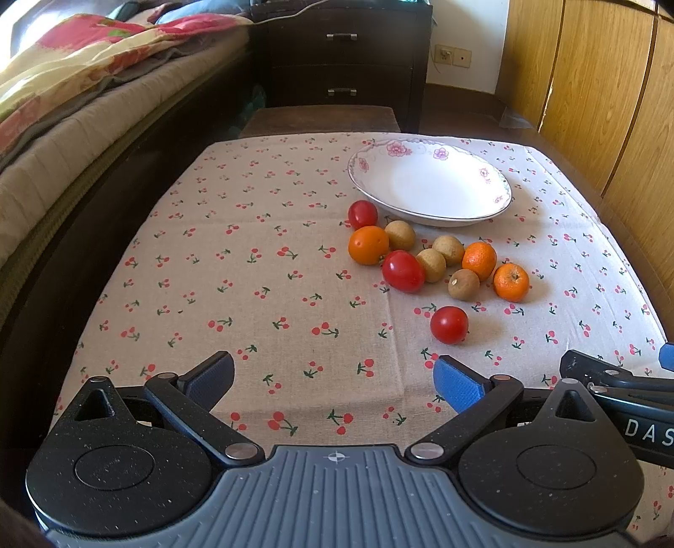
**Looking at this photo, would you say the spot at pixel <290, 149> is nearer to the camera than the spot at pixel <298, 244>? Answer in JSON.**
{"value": false}

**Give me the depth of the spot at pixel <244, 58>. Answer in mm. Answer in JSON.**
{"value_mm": 707}

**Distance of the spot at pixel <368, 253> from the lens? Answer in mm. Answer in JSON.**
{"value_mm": 256}

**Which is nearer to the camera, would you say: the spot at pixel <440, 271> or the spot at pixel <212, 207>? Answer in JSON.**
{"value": "spot at pixel <440, 271>"}

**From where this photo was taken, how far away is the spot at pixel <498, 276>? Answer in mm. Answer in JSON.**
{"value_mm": 241}

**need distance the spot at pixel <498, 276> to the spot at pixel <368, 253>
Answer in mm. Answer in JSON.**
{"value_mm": 113}

